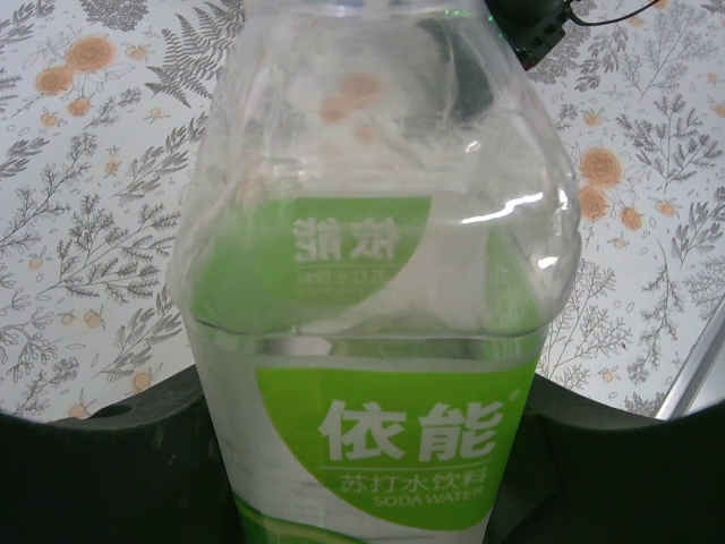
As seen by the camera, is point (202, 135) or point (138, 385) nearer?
point (138, 385)

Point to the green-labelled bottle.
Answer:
[374,340]

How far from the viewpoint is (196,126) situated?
39.3 centimetres

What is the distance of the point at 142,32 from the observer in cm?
41.9

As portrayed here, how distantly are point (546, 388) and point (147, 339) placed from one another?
314mm

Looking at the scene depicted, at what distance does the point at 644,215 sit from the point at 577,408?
1.294ft

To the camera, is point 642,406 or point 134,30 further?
point 134,30

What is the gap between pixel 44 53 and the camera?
1.327ft

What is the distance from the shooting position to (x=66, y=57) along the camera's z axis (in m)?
0.405

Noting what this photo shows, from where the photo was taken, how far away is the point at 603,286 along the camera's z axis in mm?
375

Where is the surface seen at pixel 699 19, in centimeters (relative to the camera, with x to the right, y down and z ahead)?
(36.9, -27.4, 47.7)

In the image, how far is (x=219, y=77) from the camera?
1.340 ft

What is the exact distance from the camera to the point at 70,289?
13.45 inches

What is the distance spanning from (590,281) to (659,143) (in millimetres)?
169

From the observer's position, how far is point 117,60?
0.408 metres

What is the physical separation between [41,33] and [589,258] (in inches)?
21.27

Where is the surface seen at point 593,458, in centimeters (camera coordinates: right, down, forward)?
(3.3, 2.6, 6.2)

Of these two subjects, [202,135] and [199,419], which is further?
[202,135]
